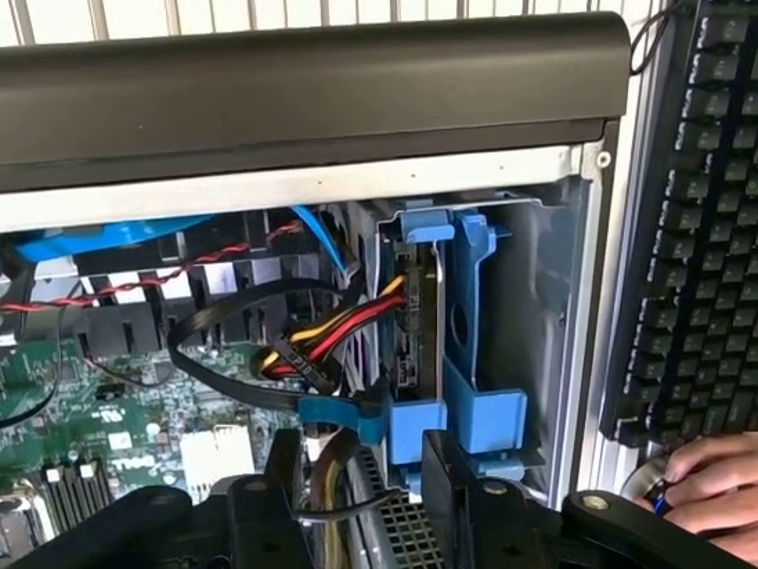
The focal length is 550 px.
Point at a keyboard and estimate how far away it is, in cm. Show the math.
Position in the image: (685, 382)
Endpoints: (681, 13), (681, 443)
Span in the image = 443 - 13 = 430 px
Actual span ~ 29.5 cm
Depth = focal length * actual span / span in the image = 550 * 29.5 / 430 = 37.7 cm
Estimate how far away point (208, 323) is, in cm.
22.4
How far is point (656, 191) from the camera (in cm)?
34.9
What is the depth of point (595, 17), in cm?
16.2
